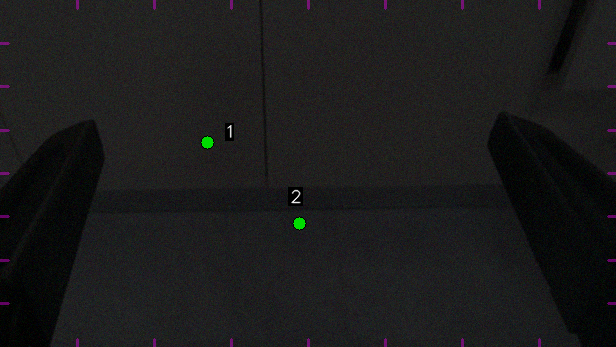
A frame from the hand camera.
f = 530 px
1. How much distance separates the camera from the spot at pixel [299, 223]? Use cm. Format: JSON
{"answer_cm": 99.4}
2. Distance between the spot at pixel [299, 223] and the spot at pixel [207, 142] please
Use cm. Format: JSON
{"answer_cm": 26.2}
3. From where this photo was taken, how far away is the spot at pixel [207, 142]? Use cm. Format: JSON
{"answer_cm": 82.6}
